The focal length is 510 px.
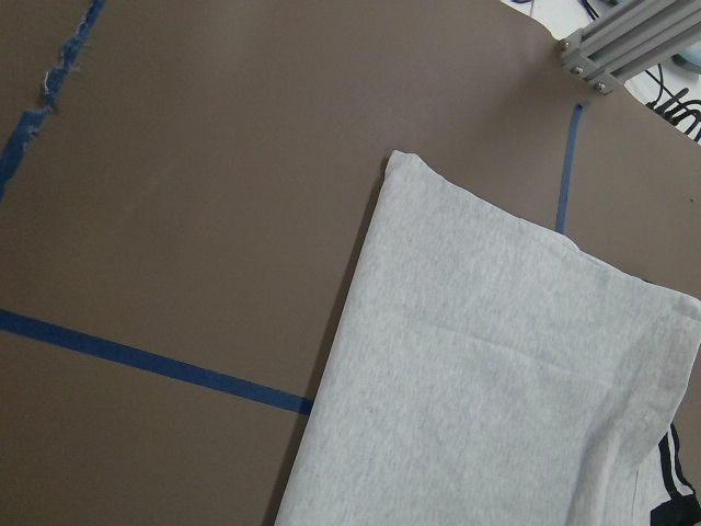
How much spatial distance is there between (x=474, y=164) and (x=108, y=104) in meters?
0.28

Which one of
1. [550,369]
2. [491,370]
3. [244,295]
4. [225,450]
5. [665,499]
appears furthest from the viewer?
[665,499]

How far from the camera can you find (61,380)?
270 millimetres

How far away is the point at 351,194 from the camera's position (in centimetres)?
36.9

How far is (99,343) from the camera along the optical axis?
0.28 m

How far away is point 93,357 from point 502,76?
0.40 meters

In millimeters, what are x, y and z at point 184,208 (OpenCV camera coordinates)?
(-103, -35, 315)

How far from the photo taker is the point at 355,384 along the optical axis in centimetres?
34.2

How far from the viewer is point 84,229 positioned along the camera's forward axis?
0.29 meters

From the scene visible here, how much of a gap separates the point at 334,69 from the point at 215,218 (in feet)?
0.50

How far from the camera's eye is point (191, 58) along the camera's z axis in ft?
1.10

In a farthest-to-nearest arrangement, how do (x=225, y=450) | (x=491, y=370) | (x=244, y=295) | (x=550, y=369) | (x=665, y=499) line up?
(x=665, y=499) → (x=550, y=369) → (x=491, y=370) → (x=244, y=295) → (x=225, y=450)

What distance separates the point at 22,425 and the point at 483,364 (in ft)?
0.99

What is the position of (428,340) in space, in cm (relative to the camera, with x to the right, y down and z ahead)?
(5.7, 5.5, 37.5)

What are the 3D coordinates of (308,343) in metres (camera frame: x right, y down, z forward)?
(-0.028, 0.051, 0.334)

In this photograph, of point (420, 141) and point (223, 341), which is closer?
point (223, 341)

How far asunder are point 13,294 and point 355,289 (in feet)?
0.66

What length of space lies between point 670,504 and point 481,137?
36.8 cm

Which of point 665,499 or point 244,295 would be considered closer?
point 244,295

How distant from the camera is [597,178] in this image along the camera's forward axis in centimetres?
49.5

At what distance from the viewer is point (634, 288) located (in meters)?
0.49

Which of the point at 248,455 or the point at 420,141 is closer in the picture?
the point at 248,455

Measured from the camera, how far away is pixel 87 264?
0.28 metres
